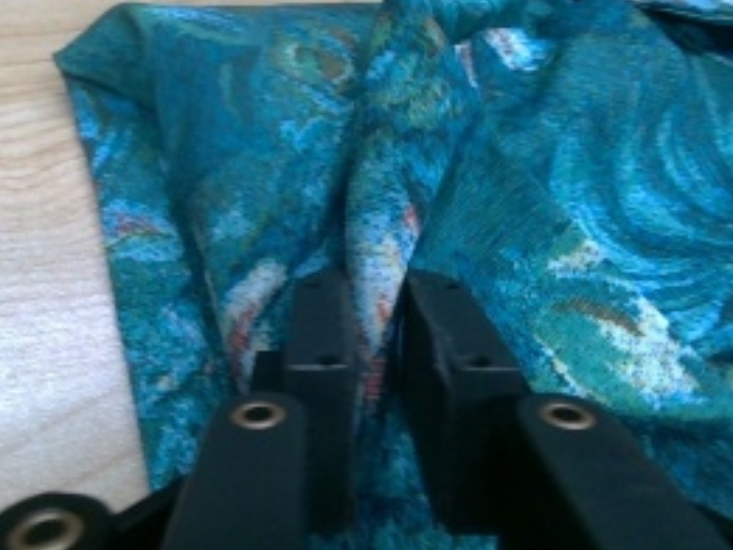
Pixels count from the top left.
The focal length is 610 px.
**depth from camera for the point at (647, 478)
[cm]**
Maybe 6.1 centimeters.

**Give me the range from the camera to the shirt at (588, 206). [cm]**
About 12.8 centimeters.

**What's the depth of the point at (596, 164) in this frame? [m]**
Close to 0.135 meters.

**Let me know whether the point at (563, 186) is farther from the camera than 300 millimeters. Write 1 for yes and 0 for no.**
0

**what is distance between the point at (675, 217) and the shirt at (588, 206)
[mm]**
Close to 21 millimeters.

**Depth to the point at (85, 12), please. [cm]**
The point at (85, 12) sits about 13.6 centimeters away.

